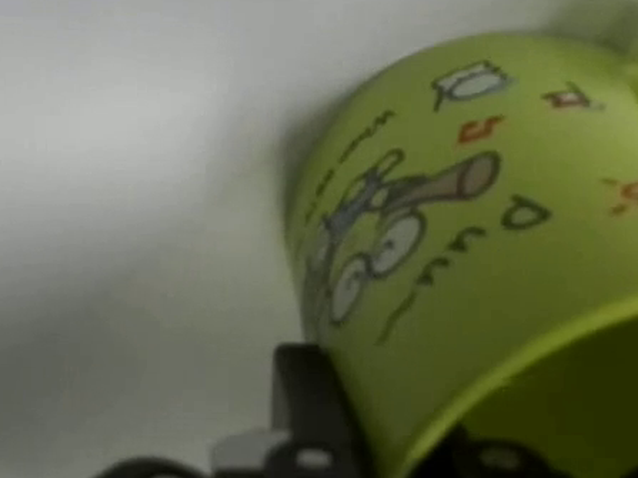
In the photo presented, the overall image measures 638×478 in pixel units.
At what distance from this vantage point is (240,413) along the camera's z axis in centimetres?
24.8

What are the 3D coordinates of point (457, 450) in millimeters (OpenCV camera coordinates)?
(17, 27, 134)

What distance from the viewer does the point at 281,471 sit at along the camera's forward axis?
125 millimetres

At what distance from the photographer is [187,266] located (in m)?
0.227

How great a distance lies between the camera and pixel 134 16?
0.655 feet

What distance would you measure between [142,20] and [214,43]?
15 millimetres

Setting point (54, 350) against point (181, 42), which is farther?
point (54, 350)

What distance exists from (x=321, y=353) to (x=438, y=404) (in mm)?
39

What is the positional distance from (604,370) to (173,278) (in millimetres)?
89

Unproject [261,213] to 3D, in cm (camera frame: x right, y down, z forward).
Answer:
(-1.2, -0.5, 22.3)

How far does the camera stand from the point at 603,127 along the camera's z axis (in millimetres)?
160

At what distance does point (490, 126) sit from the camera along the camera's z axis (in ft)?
0.547

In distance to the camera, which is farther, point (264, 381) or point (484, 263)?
point (264, 381)

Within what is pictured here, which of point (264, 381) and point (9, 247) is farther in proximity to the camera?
point (264, 381)

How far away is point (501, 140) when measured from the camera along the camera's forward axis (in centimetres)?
16.2

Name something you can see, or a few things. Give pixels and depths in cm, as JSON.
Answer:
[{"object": "cup", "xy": [487, 216], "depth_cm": 14.7}]

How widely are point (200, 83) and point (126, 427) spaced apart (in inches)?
3.47

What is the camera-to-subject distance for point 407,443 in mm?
130
